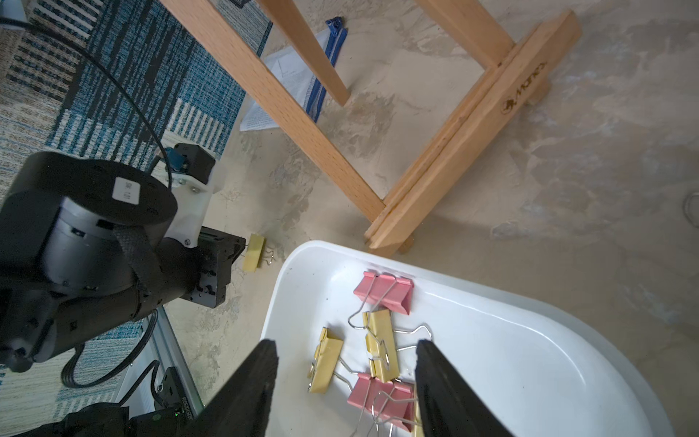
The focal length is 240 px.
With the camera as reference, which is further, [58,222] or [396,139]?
[396,139]

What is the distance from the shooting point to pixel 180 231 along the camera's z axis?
23.3 centimetres

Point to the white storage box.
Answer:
(492, 299)

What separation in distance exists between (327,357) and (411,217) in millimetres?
157

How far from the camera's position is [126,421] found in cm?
34.5

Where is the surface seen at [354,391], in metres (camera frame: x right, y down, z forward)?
(0.009, 0.144, 0.217)

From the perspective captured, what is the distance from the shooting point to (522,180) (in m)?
0.194

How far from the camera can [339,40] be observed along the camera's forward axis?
38.0 centimetres

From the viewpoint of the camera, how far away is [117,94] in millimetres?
474

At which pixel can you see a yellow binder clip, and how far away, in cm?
(252, 252), 37.1 cm

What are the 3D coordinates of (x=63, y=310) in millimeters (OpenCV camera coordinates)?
(-174, 54, 151)

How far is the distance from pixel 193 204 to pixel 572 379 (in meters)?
0.323

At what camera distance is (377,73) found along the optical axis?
0.321m

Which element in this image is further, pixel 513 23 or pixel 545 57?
pixel 513 23

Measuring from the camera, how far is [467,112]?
18.1cm

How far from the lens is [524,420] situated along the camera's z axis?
16.0cm

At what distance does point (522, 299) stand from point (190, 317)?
54.0 cm

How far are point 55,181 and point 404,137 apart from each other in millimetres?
268

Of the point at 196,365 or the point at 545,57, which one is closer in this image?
the point at 545,57
